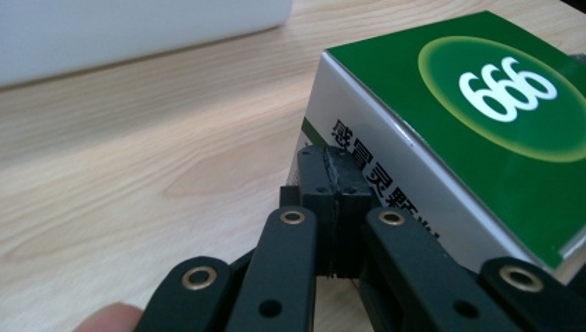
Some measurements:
Question: Which is further off, the spot at x=214, y=275 or the box located at x=444, y=139?
Answer: Probably the box located at x=444, y=139.

Question: How far does the camera sit from the spot at x=138, y=292 in cm?
Answer: Depth: 11.0 centimeters.

Question: depth from camera for the spot at x=473, y=183
[cm]
Answer: The camera is 7.8 centimeters from the spot at x=473, y=183.

